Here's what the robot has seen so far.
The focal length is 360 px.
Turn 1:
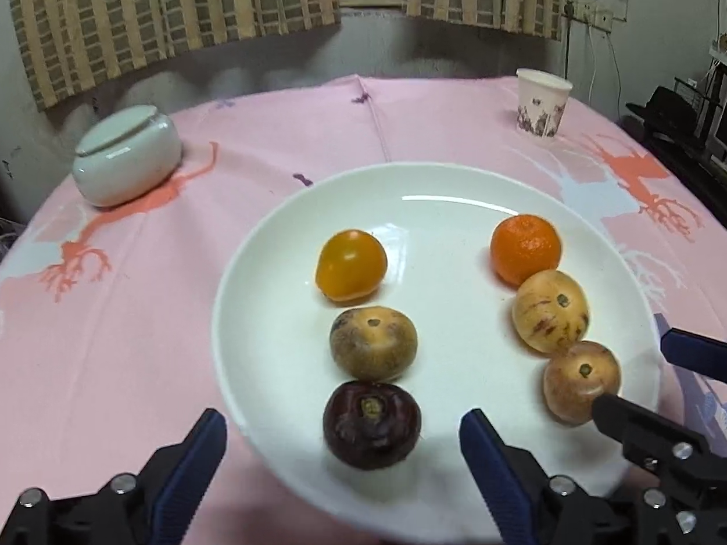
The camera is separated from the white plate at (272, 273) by 21 cm.
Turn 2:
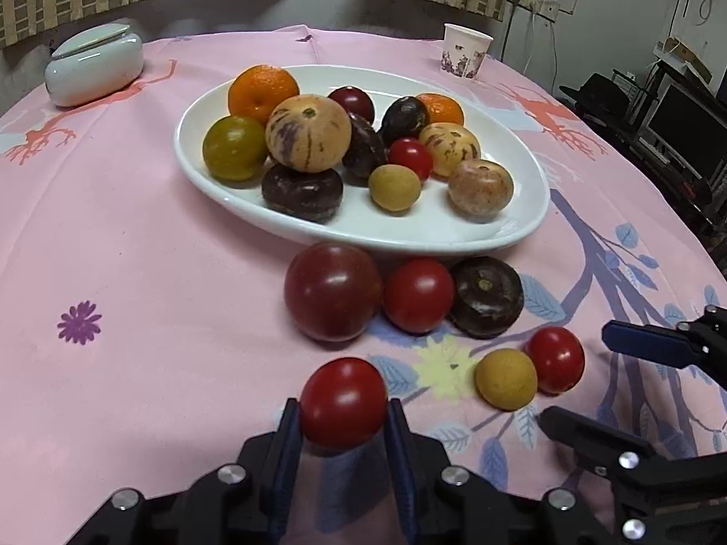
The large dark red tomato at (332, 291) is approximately 4 cm in width.
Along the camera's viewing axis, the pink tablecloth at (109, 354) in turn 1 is 20 cm out.
